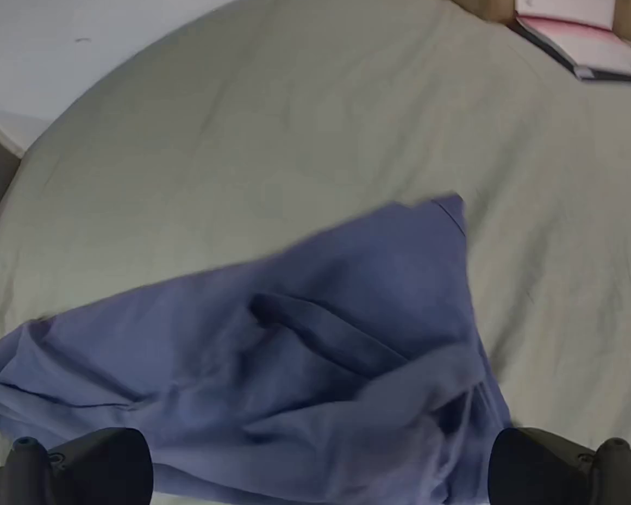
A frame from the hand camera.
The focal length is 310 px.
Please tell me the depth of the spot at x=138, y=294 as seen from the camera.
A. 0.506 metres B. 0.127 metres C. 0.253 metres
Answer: C
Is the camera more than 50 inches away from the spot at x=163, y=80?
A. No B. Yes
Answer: A
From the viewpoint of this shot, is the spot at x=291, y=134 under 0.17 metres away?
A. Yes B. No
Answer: B
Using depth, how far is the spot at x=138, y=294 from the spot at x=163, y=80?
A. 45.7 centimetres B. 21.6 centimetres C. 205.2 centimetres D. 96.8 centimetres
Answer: A
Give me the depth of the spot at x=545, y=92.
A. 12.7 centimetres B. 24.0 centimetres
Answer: B
